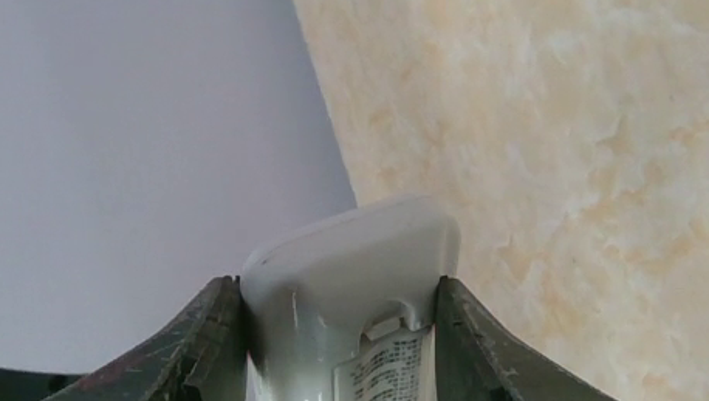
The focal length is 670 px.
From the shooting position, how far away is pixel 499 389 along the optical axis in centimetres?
8.6

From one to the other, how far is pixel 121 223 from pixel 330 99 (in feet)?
0.888

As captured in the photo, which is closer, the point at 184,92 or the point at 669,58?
the point at 669,58

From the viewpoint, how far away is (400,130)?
1.844ft

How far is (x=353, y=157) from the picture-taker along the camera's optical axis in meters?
0.713

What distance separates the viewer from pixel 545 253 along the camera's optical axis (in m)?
0.402

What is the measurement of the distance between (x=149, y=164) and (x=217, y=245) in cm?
11.9

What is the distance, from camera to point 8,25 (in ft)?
2.398

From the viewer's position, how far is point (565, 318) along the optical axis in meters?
0.401

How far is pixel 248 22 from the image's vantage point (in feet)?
2.620

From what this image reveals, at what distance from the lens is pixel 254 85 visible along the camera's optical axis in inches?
31.30

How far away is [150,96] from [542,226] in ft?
1.712

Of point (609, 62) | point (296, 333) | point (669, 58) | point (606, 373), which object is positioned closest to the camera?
point (296, 333)

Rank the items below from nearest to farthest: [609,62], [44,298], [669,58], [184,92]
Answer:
[669,58], [609,62], [44,298], [184,92]

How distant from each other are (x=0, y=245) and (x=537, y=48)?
614 mm

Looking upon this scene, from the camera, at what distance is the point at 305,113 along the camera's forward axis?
808 millimetres

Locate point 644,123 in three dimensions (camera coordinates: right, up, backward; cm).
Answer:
(12.7, 3.4, -29.0)

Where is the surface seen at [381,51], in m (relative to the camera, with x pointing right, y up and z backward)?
(0.022, 0.122, -0.547)

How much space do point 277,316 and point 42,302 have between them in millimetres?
678

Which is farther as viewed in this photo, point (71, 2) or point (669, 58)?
point (71, 2)

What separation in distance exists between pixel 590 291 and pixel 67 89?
610 mm

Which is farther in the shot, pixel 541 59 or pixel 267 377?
pixel 541 59

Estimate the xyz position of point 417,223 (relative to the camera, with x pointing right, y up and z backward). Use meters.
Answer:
(0.013, -0.005, -0.135)
